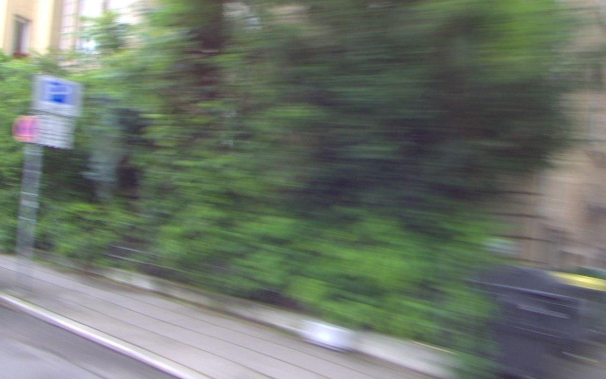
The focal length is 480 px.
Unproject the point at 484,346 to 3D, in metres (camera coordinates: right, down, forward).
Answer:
(2.11, 1.74, 5.31)

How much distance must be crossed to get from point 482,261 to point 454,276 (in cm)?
46

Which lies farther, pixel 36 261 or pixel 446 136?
pixel 36 261

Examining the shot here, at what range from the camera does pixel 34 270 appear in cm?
1055

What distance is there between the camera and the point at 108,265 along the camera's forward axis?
33.6 feet

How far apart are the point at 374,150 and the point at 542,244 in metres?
5.08

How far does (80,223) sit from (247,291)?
5524mm

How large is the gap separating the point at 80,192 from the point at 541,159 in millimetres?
10337

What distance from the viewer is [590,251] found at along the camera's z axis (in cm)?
1384

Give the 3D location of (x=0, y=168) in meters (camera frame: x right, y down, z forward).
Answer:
(-7.88, -0.48, 13.29)

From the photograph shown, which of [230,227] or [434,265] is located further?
[230,227]

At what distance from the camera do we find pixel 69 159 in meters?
11.8

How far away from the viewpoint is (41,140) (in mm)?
8273

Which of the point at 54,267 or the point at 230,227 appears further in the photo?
the point at 54,267

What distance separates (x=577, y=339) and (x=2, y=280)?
10.00 metres

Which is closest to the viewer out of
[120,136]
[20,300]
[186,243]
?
[20,300]

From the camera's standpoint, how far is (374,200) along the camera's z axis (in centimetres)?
635

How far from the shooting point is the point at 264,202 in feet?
26.0

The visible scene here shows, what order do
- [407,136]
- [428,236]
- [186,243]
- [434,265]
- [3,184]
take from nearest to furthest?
[434,265]
[428,236]
[407,136]
[186,243]
[3,184]

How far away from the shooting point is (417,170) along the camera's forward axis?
5.71 meters

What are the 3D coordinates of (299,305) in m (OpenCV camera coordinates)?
(-0.05, 1.72, 7.28)

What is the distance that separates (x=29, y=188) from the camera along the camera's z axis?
1373cm

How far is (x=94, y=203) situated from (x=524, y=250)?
9867 mm
